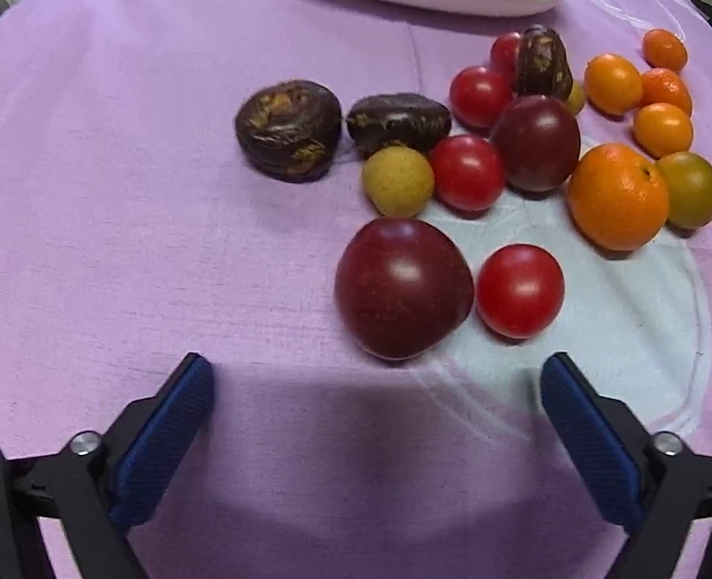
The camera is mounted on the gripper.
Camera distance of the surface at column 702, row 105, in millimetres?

About 222 mm.

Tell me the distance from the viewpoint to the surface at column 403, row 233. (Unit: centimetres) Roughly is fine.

It's 11 cm away.

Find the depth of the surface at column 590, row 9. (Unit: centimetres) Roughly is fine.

Its depth is about 28 cm.

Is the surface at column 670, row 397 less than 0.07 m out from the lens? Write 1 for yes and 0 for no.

0

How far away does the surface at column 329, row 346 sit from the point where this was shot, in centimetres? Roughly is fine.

Approximately 13 cm.

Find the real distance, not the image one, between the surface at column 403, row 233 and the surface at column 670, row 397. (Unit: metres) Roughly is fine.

Estimated: 0.12 m.

